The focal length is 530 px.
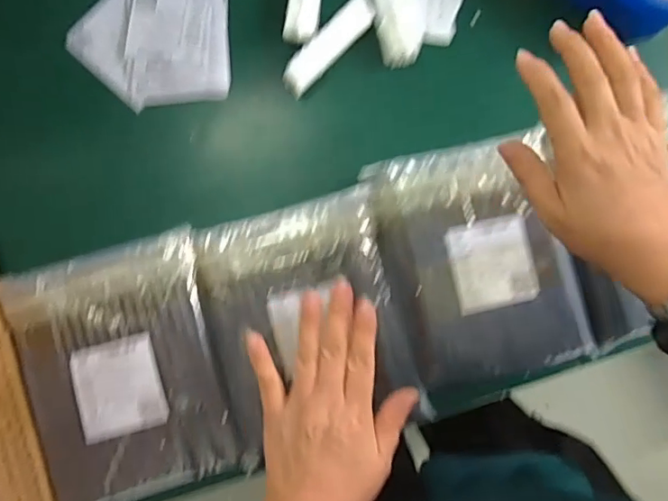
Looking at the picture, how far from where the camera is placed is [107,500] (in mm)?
412

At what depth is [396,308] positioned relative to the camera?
1.372ft

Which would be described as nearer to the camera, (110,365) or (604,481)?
(110,365)

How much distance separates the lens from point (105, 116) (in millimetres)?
584

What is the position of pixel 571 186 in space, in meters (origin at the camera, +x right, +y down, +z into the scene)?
(0.137, -0.037, 0.297)

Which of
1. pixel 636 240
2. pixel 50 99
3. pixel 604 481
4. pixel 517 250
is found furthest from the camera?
pixel 50 99

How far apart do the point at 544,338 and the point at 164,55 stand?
376 millimetres

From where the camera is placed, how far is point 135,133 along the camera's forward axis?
0.600 metres

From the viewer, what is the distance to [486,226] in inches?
16.08

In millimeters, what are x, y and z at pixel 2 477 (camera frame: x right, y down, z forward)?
(-219, 150, 373)

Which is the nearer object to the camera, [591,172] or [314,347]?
[591,172]

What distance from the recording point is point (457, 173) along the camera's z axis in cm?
40.9

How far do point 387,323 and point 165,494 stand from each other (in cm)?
21.1

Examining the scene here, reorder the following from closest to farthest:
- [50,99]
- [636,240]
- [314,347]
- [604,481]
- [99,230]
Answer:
[636,240]
[314,347]
[604,481]
[50,99]
[99,230]

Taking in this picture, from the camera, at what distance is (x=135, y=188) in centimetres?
62.0

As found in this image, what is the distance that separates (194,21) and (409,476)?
0.414 metres

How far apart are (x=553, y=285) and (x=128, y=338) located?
329 mm

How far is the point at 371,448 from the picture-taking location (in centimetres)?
35.0

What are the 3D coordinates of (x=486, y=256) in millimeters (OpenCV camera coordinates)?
(118, 4, 404)

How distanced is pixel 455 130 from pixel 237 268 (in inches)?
10.96

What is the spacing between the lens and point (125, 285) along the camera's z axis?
408mm

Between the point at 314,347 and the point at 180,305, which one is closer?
the point at 314,347
